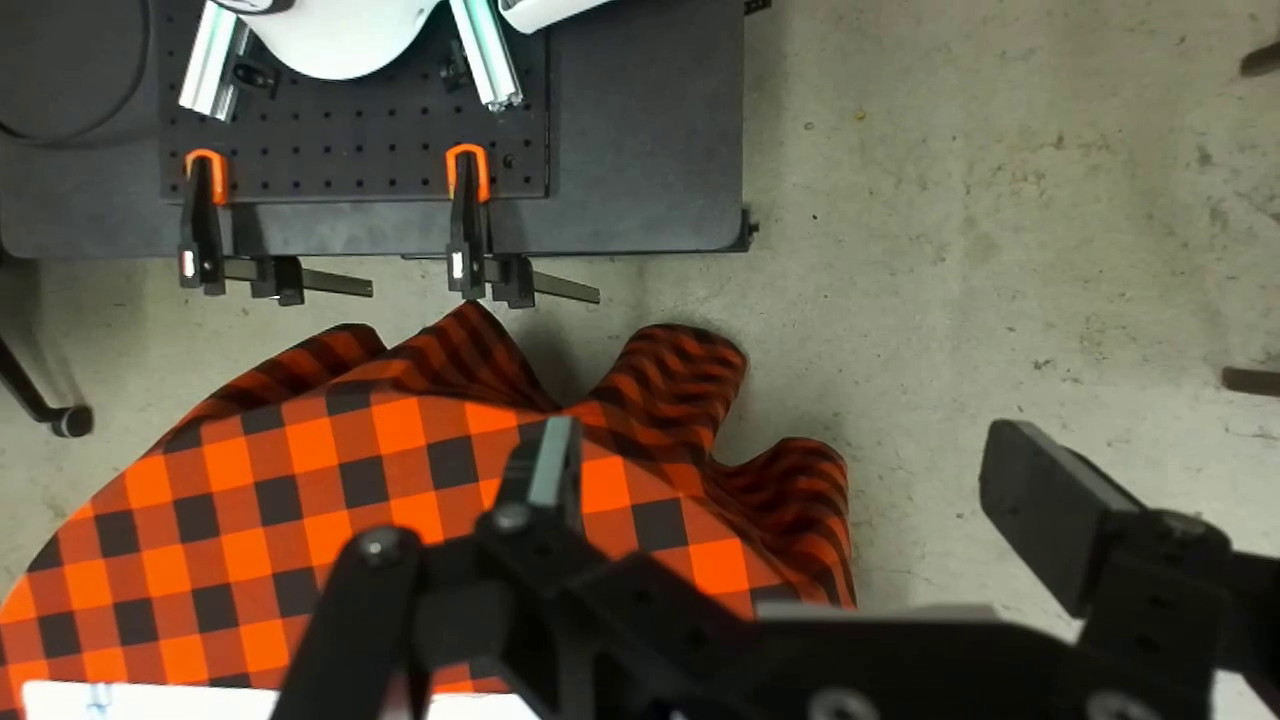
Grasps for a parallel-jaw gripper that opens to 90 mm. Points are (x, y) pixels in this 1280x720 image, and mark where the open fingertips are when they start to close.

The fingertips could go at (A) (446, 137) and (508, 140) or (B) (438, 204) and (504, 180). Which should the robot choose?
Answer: B

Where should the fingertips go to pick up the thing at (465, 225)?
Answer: [[436, 244], [508, 205]]

